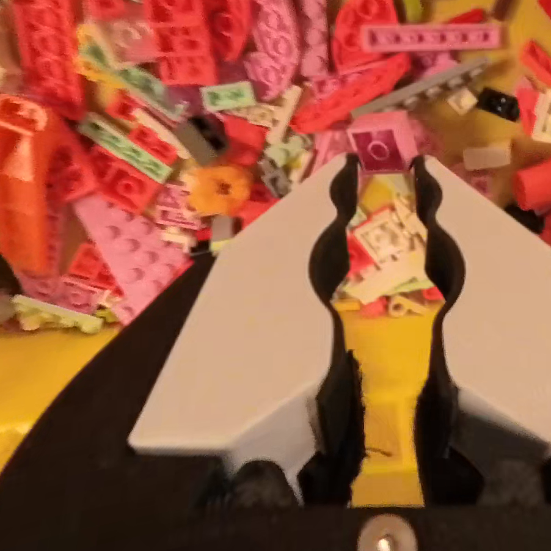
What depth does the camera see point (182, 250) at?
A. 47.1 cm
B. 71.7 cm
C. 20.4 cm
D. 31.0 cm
C. 20.4 cm
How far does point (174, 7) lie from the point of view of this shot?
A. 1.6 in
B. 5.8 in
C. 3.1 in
B. 5.8 in
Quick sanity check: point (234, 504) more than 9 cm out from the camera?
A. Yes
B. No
B. No
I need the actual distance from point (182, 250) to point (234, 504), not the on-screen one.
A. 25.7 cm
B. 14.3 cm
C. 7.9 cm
B. 14.3 cm
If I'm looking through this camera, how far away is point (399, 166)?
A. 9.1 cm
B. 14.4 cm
B. 14.4 cm
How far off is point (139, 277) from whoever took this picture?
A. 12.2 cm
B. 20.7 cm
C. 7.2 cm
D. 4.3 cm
B. 20.7 cm
